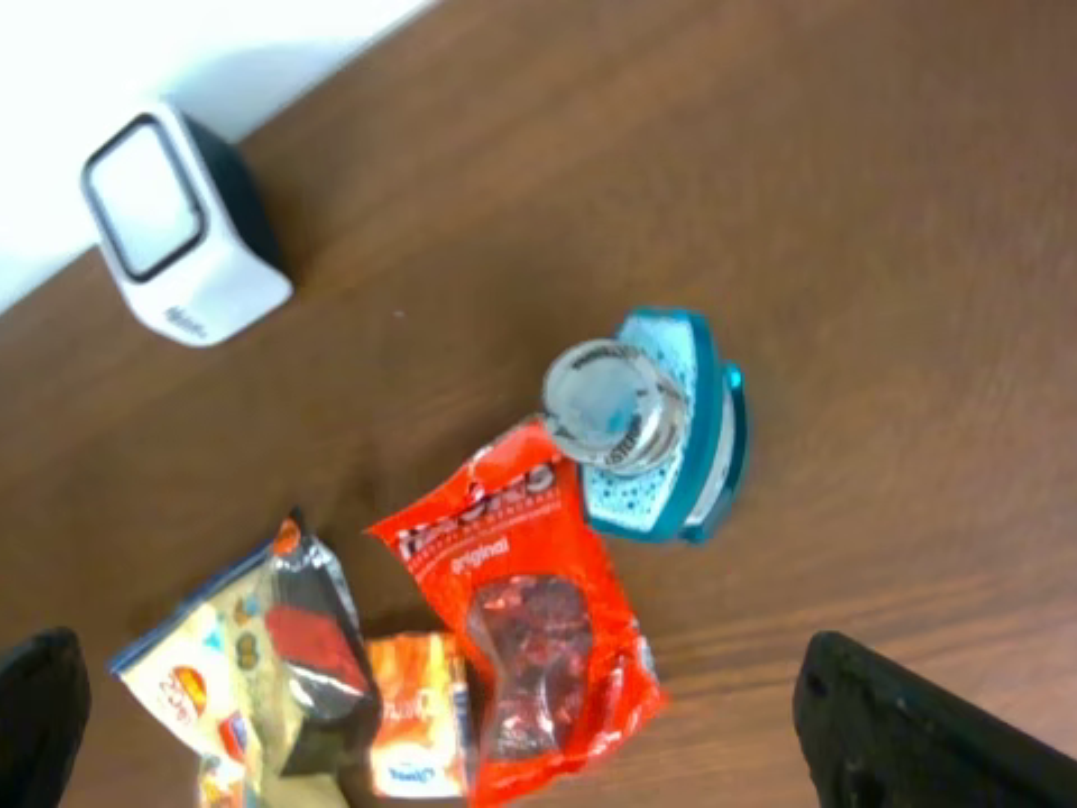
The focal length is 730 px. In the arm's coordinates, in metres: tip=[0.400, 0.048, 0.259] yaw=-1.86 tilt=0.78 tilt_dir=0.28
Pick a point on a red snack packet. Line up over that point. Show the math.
Red snack packet: at (496, 546)
Spot straight below the gripper: (716, 589)
Error right in the picture ≈ -0.088 m
Error up in the picture ≈ 0.019 m
Picture right, in the arm's axes = (cos(yaw), sin(yaw)) = (cos(-1.86), sin(-1.86)) = (-0.285, -0.958)
Picture up, in the arm's axes = (-sin(yaw), cos(yaw)) = (0.958, -0.285)
Move = error right × picture right + error up × picture up = -0.088 × (-0.285, -0.958) + 0.019 × (0.958, -0.285) = (0.043, 0.079) m
New position = tip + move = (0.400, 0.048) + (0.043, 0.079) = (0.443, 0.127) m
Distance to move = √(0.043² + 0.079²) = 0.090 m
Already lined up (within 0.02 m)? 0.090 ≥ 0.02, so no
